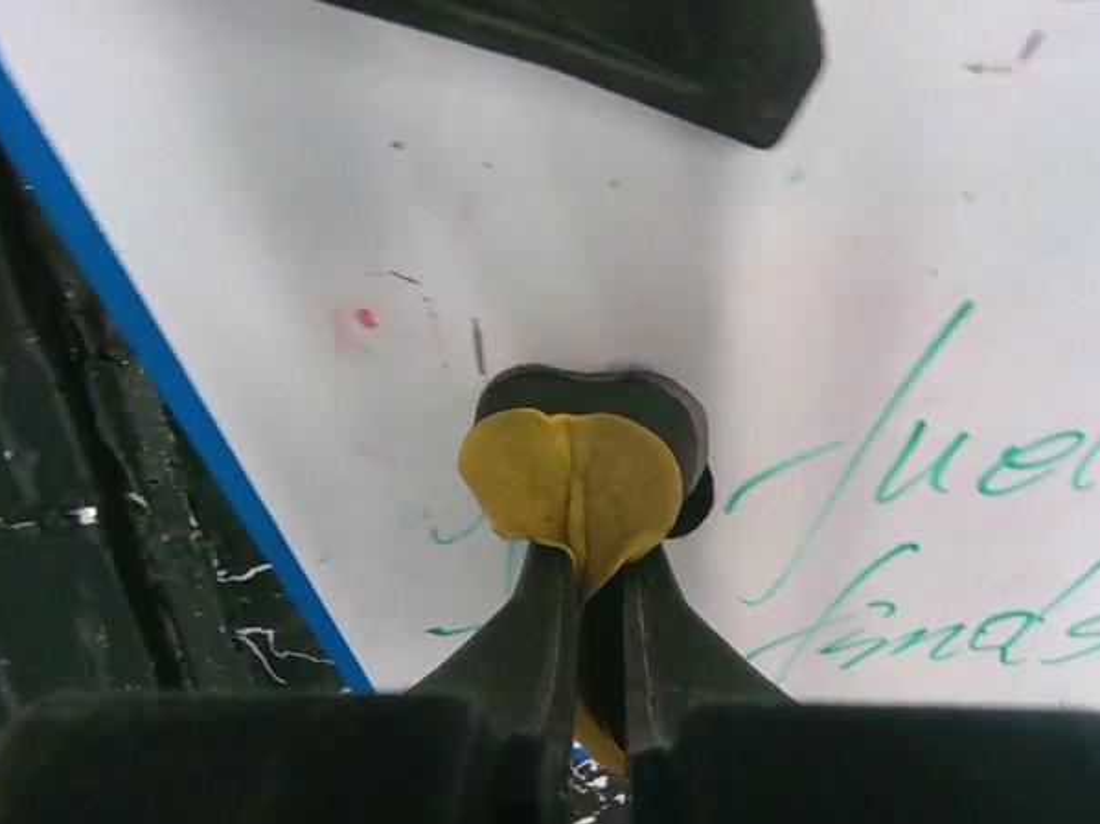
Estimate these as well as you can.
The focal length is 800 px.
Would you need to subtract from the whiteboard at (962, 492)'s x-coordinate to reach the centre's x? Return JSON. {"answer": "yes"}
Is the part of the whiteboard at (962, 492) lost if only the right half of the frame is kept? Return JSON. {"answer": "no"}
